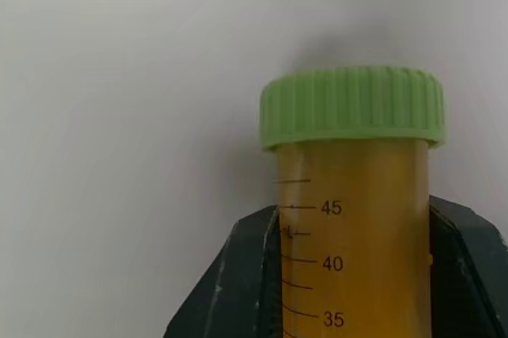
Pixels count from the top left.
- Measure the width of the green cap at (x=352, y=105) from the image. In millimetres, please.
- 12 mm
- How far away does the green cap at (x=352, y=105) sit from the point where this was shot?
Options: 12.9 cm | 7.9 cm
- 7.9 cm
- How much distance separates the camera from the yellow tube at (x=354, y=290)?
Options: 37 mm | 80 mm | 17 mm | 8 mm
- 80 mm
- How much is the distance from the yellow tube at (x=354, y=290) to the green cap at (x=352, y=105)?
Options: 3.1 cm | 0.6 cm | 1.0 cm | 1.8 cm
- 3.1 cm
